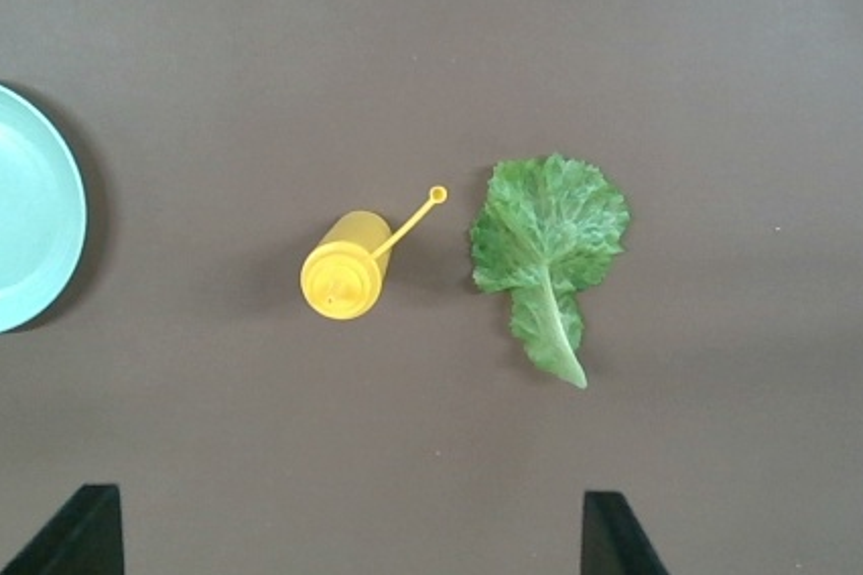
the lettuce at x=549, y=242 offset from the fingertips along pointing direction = 416 millimeters
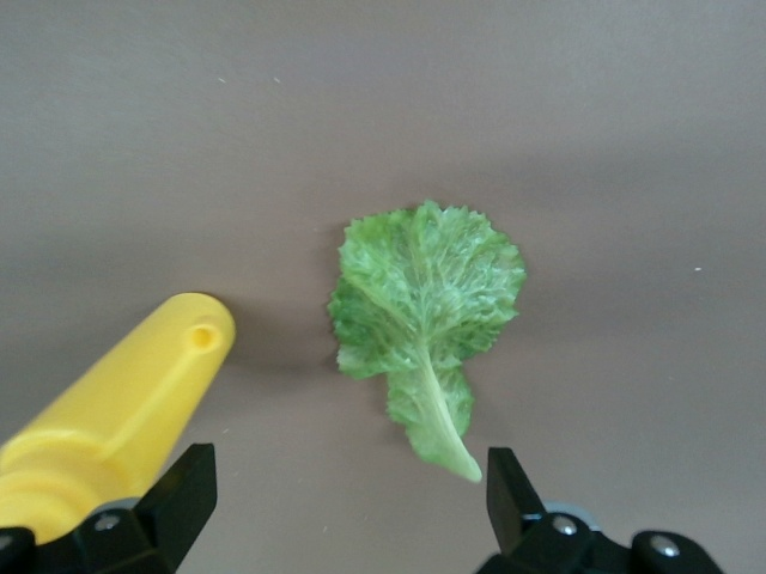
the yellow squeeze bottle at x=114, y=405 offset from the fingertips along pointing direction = 7 millimeters
